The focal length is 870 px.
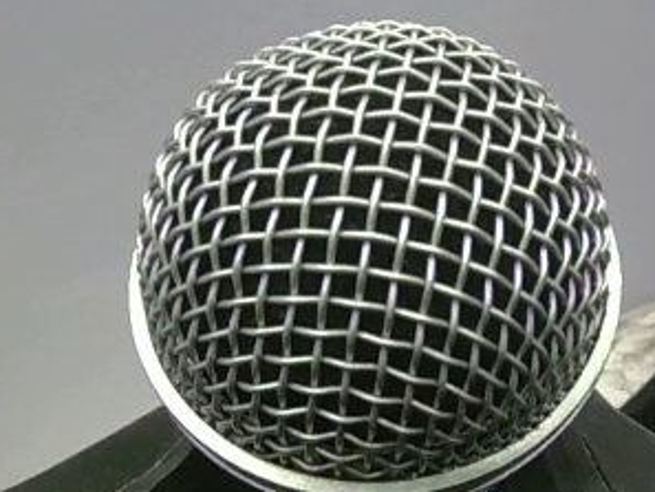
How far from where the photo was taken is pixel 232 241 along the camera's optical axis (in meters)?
0.084

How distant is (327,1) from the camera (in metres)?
0.664

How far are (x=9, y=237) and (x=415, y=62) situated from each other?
625mm

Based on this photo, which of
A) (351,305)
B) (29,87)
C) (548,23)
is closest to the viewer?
(351,305)

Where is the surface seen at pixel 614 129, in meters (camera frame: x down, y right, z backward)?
(-0.121, 0.296, -0.864)

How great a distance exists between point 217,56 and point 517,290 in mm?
598

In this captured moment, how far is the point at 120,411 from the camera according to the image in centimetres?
79.3

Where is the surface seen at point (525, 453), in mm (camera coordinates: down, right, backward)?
(21, 21, -87)

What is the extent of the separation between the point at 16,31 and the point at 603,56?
515 mm

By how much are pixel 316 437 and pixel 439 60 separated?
1.55 inches

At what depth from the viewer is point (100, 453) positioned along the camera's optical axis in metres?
0.097

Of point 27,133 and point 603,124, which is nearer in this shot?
point 27,133

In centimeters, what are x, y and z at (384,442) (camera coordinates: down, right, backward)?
(1.9, 0.6, -8.4)

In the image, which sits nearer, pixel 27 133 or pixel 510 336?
pixel 510 336

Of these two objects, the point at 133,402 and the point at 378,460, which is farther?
the point at 133,402

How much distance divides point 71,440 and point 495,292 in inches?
30.03

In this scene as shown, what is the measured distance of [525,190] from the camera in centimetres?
8.4

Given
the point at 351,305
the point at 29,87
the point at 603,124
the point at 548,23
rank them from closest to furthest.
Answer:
the point at 351,305, the point at 29,87, the point at 548,23, the point at 603,124

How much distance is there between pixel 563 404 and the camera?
0.090 m

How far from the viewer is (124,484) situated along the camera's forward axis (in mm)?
87

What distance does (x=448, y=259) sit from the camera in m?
0.080

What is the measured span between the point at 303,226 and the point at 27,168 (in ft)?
1.970

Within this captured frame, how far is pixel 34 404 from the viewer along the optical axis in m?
0.752
